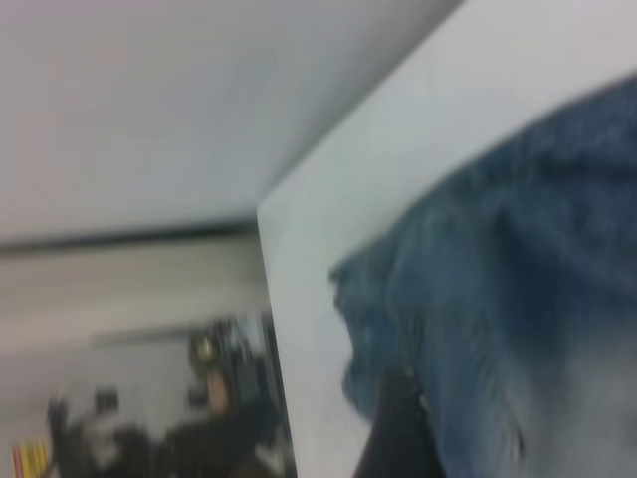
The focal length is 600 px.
(1) Along the viewing direction, how far away is pixel x=145, y=300?
[A] 57.0cm
[B] 133.3cm
[C] 87.2cm
Solution: [C] 87.2cm
(2) What's the straight distance from pixel x=592, y=20 over to pixel x=145, y=240?
[A] 46.1cm
[B] 72.4cm
[C] 29.4cm
Solution: [B] 72.4cm
(3) which is deeper pixel x=46, y=283 or pixel x=592, y=20
[A] pixel x=592, y=20
[B] pixel x=46, y=283
Solution: [B] pixel x=46, y=283
(4) how far apart pixel x=46, y=283 and pixel x=71, y=290
[A] 7.1cm
[B] 3.3cm
Solution: [B] 3.3cm
(5) Let me know the depth of pixel x=71, y=290.
[A] 179.0cm
[B] 84.6cm
Solution: [B] 84.6cm
(6) What is the distance between the camera and pixel x=33, y=288?
[A] 183.0cm
[B] 83.3cm
[C] 123.5cm
Solution: [B] 83.3cm
(7) From this vantage point, how far off is pixel x=236, y=238?
[A] 58.1cm
[B] 92.7cm
[C] 36.4cm
Solution: [B] 92.7cm
(8) Please estimate how far pixel x=33, y=288 lies from pixel x=236, y=238.
[A] 14.0cm
[B] 28.8cm
Solution: [B] 28.8cm
